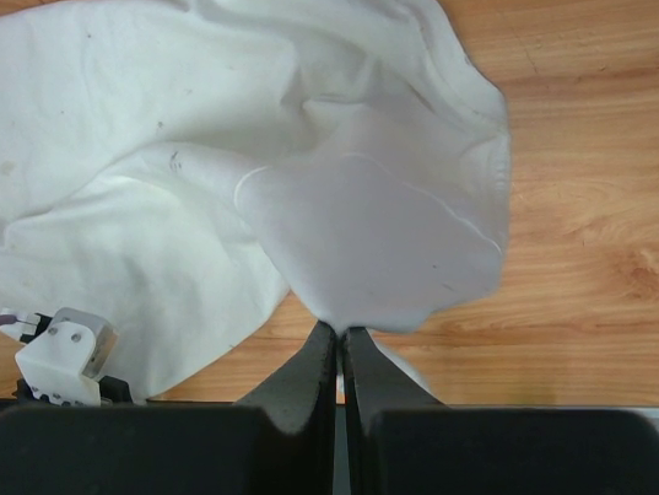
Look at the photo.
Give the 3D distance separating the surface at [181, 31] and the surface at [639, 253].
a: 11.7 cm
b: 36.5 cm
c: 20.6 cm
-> b
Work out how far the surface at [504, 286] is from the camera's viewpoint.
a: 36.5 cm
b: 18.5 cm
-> a
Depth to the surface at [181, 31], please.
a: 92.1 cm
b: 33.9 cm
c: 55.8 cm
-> b
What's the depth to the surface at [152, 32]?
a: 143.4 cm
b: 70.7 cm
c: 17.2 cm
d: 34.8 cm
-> d
